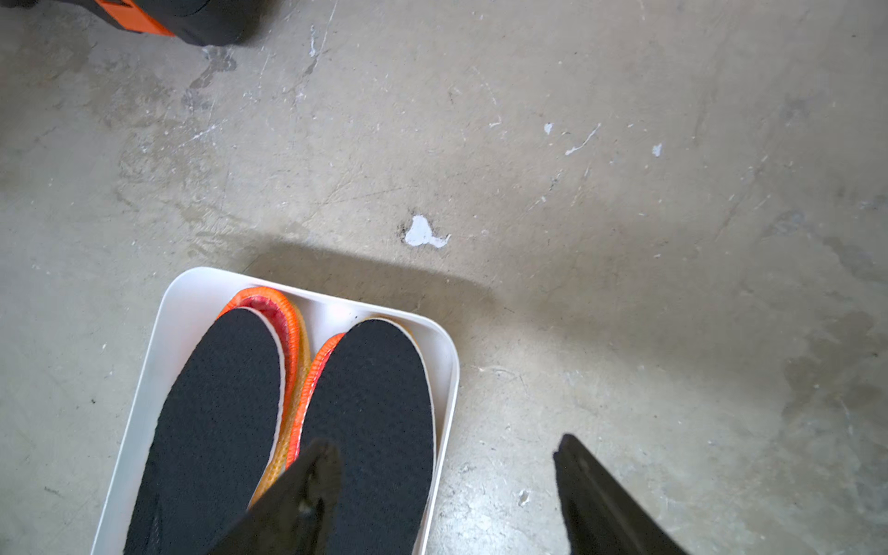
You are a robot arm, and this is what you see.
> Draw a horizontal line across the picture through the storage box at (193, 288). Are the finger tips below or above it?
below
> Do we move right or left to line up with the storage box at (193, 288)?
left
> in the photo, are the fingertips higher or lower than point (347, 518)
higher
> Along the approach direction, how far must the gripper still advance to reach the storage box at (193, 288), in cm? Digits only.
10.6
